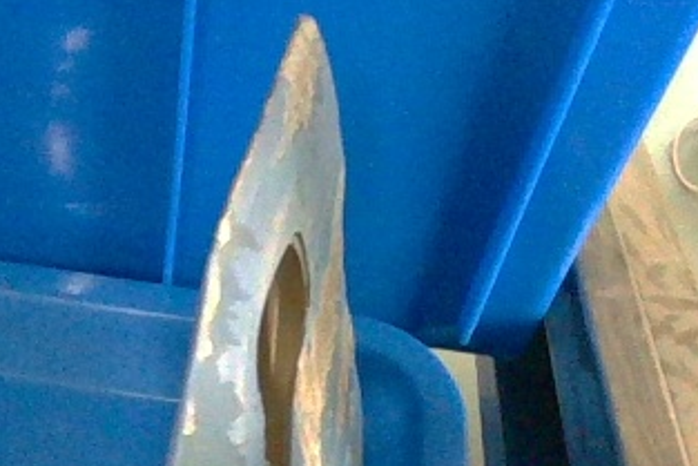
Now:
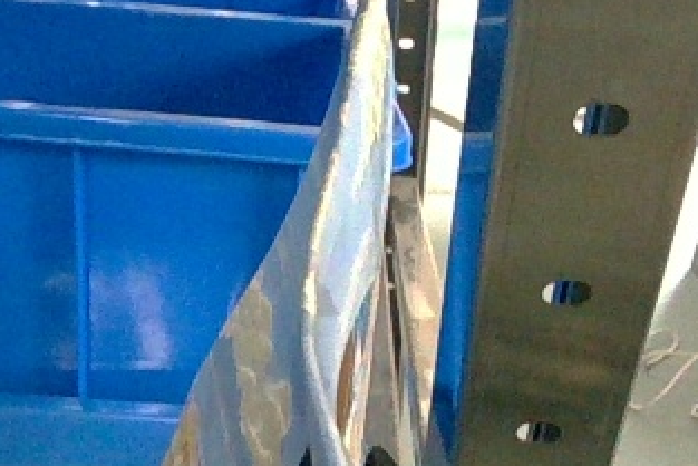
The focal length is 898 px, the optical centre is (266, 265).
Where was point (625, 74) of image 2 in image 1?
out of view
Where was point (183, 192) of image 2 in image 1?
out of view
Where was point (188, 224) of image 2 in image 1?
[395, 20]
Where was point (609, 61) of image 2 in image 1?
out of view
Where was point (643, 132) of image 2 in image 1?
out of view
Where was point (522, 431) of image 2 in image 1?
out of view
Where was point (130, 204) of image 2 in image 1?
out of view
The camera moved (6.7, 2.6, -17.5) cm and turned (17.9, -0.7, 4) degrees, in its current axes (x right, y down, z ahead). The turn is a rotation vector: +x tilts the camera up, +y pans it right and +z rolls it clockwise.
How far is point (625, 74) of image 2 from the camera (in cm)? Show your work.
Same point in image 1: out of view, so can't triangulate
Depth ≈ 20.5 cm
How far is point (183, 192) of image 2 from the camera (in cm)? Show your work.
Same point in image 1: out of view, so can't triangulate
Depth ≈ 39.7 cm
